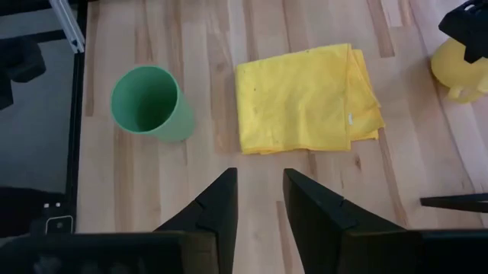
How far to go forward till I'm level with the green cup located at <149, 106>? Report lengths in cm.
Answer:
26.7cm
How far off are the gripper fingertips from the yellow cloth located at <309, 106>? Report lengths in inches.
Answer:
11.6in
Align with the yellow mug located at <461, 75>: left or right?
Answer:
right
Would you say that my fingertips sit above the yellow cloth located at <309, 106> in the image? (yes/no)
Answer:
no
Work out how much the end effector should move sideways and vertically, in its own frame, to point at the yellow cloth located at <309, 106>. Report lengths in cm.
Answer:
9.1cm right / 3.5cm down
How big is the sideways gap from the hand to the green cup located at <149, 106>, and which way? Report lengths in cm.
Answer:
15.1cm left
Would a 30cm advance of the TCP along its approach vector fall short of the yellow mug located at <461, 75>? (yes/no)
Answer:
no
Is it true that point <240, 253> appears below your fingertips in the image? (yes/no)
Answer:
yes
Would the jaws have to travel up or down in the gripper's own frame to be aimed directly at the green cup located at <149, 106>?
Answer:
down
